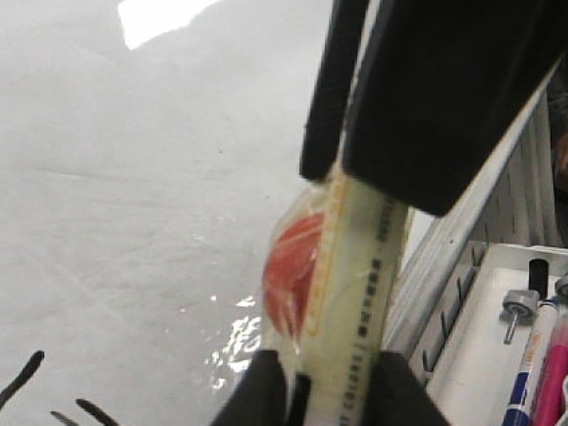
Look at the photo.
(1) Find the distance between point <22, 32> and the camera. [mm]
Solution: Roughly 274 mm
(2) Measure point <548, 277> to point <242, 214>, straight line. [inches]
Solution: Roughly 13.1 in
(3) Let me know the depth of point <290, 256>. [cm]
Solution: Roughly 14.3 cm
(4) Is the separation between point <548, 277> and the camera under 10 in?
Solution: Nope
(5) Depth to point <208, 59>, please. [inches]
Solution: Roughly 12.6 in
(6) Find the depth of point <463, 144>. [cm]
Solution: Roughly 10.9 cm
